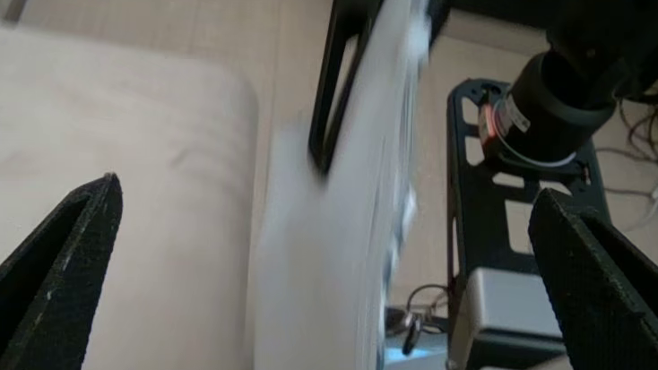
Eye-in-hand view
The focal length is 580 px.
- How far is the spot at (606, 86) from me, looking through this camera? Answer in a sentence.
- The spot at (606, 86) sits 46.8 centimetres from the camera.
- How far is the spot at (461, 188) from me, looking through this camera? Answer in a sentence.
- The spot at (461, 188) sits 55.1 centimetres from the camera.
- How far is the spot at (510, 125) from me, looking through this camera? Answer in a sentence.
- The spot at (510, 125) sits 55.7 centimetres from the camera.
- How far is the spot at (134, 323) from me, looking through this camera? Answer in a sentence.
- The spot at (134, 323) sits 24.3 centimetres from the camera.
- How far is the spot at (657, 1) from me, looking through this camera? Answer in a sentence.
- The spot at (657, 1) sits 41.3 centimetres from the camera.
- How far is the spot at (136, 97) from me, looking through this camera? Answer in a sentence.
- The spot at (136, 97) sits 30.6 centimetres from the camera.
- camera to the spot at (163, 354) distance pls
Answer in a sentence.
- The depth of the spot at (163, 354) is 24.1 centimetres.
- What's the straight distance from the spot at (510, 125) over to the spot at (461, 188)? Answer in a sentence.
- Between the spot at (510, 125) and the spot at (461, 188), the distance is 7.4 centimetres.
